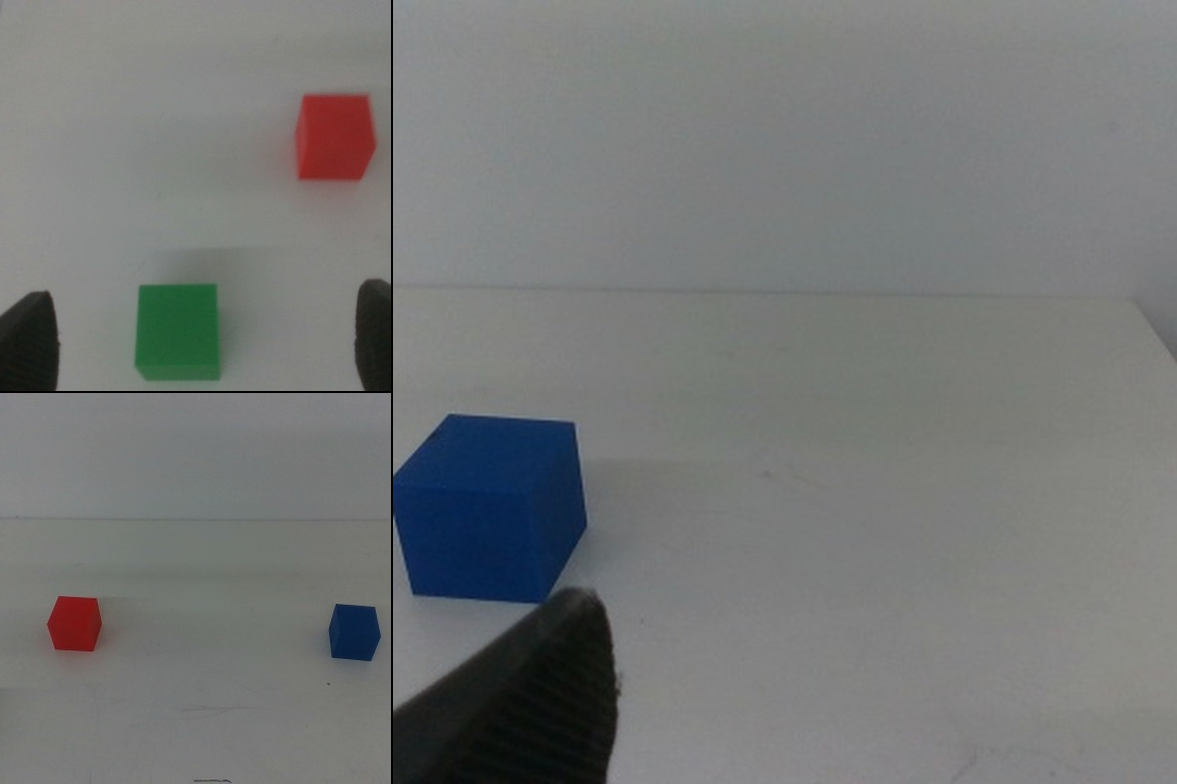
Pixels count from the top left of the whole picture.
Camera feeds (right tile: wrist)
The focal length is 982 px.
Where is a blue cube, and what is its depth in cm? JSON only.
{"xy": [485, 506], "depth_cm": 35.1}
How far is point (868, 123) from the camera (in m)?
0.599
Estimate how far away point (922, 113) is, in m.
0.598
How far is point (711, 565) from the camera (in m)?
0.392
